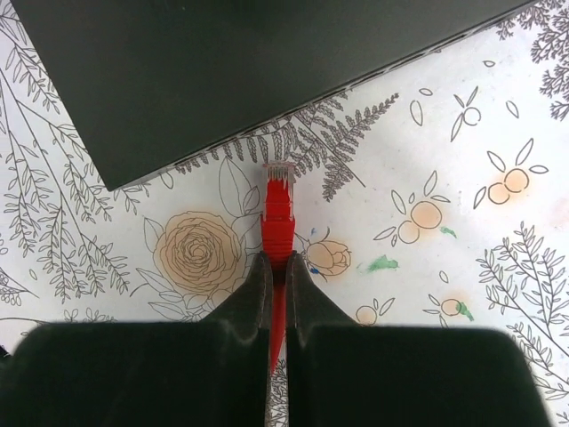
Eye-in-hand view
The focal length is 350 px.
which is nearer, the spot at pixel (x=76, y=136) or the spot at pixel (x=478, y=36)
spot at pixel (x=478, y=36)
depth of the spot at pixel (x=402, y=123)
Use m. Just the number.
0.136
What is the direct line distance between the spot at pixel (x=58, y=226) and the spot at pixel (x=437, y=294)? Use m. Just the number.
0.173
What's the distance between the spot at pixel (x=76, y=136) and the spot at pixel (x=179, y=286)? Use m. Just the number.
0.079
